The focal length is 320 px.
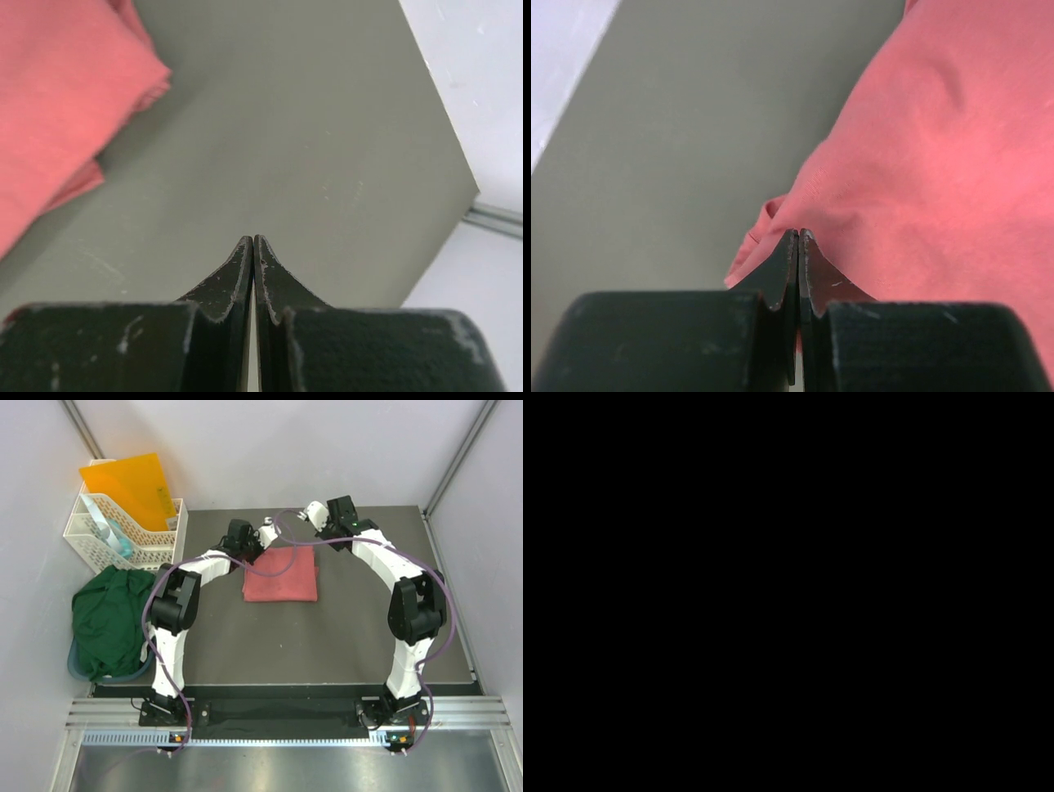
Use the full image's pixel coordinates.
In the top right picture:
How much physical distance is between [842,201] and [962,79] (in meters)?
0.073

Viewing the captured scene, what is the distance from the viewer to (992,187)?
141 mm

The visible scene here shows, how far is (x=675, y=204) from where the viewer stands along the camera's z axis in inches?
8.79

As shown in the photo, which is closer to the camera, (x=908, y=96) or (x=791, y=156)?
(x=908, y=96)

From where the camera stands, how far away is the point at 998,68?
0.135m

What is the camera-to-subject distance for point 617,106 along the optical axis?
0.246 metres

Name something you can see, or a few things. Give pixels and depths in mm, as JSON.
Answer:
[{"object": "pink cloth", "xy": [939, 147], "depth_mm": 135}]

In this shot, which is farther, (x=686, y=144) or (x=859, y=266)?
(x=686, y=144)

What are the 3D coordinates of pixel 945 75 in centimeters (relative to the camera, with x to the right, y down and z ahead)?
(6.3, -5.2, 13.5)

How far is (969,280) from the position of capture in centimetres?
14.8

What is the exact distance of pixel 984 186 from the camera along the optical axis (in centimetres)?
14.1

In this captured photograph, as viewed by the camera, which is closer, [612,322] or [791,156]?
[612,322]

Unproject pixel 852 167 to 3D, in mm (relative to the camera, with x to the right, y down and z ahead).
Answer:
(24, -12, 137)

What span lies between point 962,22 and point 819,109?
8.2 cm

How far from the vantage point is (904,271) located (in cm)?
14.6

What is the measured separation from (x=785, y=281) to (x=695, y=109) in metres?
0.172

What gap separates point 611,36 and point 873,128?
0.236m

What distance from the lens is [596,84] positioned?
0.255 m
